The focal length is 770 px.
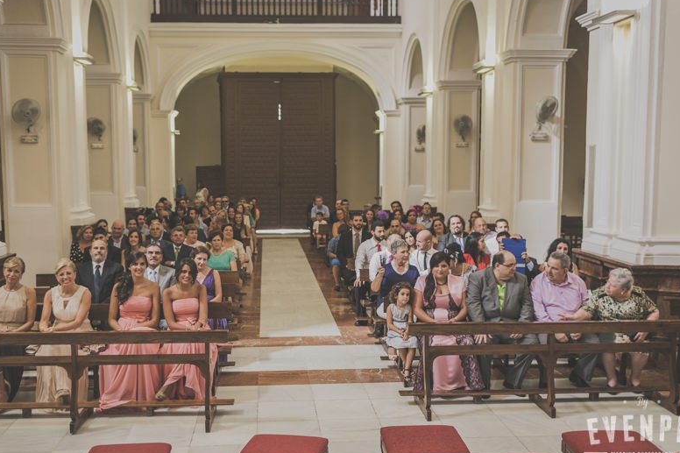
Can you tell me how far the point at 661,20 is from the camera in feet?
21.6

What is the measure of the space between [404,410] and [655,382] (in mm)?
2271

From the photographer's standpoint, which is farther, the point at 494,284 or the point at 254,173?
the point at 254,173

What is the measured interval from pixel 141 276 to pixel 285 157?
15.1 meters

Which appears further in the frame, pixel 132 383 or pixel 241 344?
pixel 241 344

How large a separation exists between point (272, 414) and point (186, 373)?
737mm

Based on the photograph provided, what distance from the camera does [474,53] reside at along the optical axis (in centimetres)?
1368

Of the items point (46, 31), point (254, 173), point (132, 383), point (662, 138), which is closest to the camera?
point (132, 383)

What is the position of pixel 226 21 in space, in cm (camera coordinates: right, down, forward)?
(-258, -465, 1756)

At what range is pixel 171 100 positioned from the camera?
17.8 metres

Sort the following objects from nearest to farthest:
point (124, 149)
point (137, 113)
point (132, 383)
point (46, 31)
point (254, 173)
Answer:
point (132, 383) → point (46, 31) → point (124, 149) → point (137, 113) → point (254, 173)

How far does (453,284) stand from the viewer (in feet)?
20.9

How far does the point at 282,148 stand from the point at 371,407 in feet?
51.8

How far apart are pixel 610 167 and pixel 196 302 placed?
4.01 meters

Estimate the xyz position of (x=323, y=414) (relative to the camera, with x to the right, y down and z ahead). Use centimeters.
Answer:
(-12, 136, 559)

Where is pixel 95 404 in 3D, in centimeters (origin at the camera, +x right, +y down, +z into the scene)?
(-170, 124, 533)

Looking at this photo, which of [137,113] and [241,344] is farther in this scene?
[137,113]

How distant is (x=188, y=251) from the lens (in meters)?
8.17

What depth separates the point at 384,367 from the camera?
271 inches

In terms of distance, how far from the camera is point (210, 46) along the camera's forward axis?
1758 centimetres

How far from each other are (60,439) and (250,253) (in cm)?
737

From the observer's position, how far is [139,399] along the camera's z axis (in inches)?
224

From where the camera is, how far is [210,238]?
30.2 feet
